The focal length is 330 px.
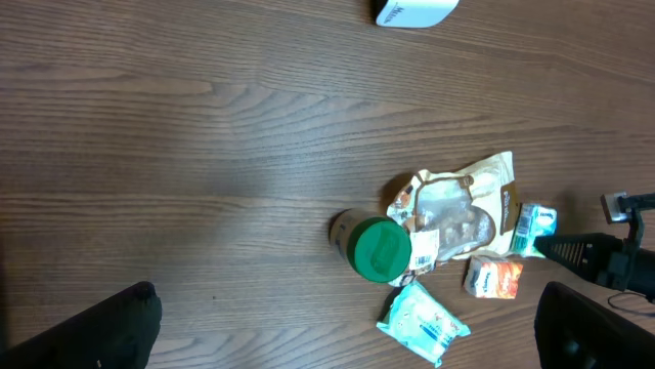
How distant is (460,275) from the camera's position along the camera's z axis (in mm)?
475

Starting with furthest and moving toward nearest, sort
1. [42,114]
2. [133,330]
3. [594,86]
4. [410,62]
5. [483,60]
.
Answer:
[594,86]
[483,60]
[410,62]
[42,114]
[133,330]

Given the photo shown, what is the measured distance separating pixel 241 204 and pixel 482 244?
12.80 inches

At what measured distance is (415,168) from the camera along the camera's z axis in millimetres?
438

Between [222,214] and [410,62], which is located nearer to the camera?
[222,214]

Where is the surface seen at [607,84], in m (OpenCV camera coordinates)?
(0.450, -0.163, 0.532)

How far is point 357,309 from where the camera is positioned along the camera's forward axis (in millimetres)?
430

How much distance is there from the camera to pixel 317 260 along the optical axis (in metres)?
0.41

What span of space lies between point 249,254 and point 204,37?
24.2 cm

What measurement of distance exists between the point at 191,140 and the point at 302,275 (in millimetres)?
200

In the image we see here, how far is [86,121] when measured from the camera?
0.33 metres

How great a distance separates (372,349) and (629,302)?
499 millimetres

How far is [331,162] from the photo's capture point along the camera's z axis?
0.40 meters

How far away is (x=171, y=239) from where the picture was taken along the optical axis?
1.172 feet

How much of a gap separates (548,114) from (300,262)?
0.43 metres

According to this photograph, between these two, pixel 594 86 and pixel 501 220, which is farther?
pixel 594 86

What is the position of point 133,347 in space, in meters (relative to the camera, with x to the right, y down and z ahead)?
(-0.051, 0.043, 0.086)

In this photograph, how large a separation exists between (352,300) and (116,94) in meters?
0.35

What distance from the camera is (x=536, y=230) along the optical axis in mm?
473

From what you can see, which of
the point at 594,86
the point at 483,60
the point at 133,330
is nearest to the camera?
the point at 133,330

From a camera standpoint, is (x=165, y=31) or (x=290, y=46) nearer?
(x=165, y=31)

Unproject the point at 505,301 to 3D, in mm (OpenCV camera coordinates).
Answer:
(268, 178, 504)

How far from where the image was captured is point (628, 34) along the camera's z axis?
1.762 ft
